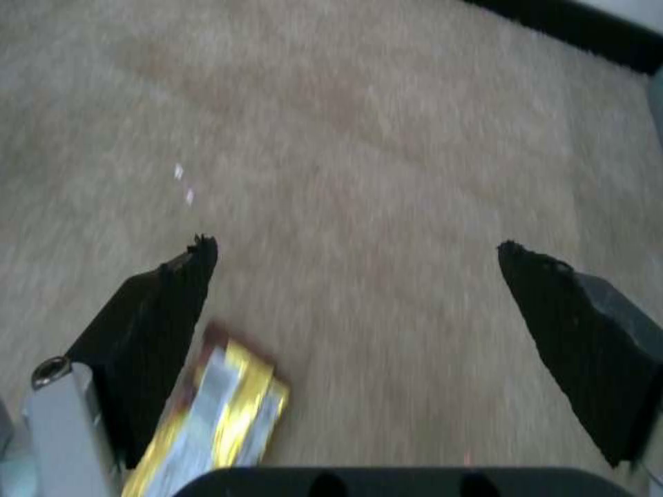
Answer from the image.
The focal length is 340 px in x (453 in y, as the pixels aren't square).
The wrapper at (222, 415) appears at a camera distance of 8.3 inches.
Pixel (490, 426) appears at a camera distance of 9.8 inches.
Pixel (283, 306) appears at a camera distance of 10.3 inches.
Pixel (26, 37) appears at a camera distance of 14.6 inches.
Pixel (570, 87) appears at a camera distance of 19.4 inches.
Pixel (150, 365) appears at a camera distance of 3.2 inches.
